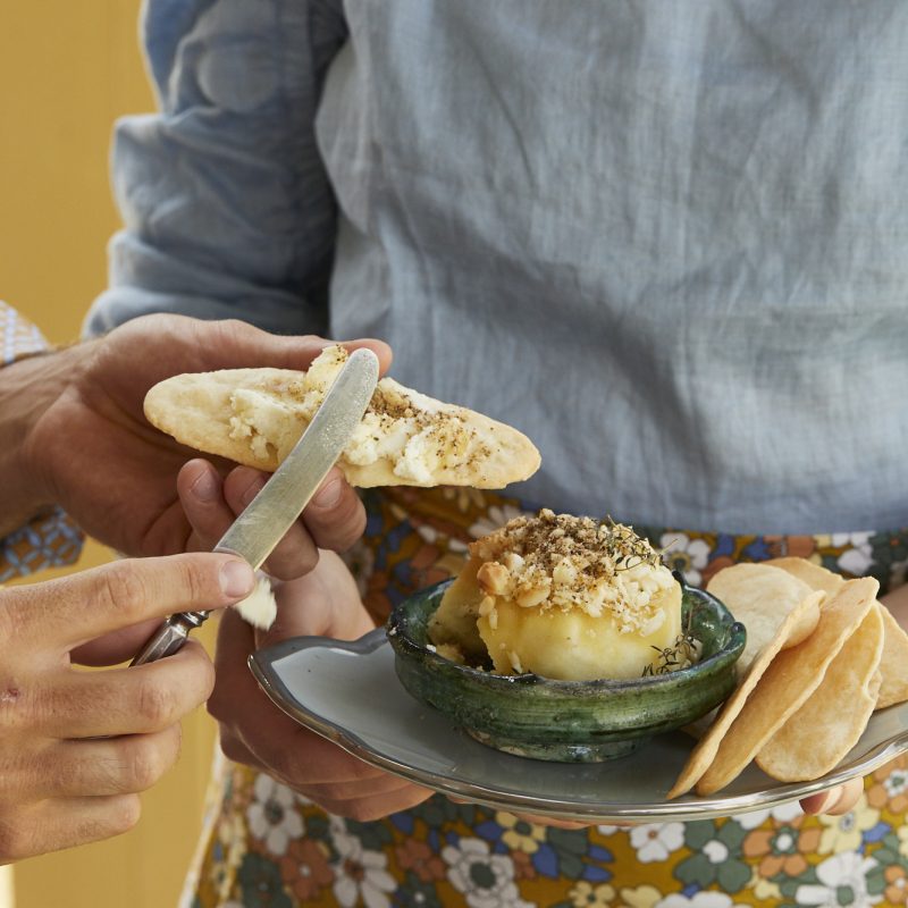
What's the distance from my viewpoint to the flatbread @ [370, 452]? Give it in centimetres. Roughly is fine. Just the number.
71
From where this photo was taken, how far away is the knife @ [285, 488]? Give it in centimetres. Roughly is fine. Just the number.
67
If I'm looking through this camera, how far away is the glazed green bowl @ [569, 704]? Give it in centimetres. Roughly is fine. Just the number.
64
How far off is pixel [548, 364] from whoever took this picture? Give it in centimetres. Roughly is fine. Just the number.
85
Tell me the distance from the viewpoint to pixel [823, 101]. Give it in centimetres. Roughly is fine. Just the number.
77
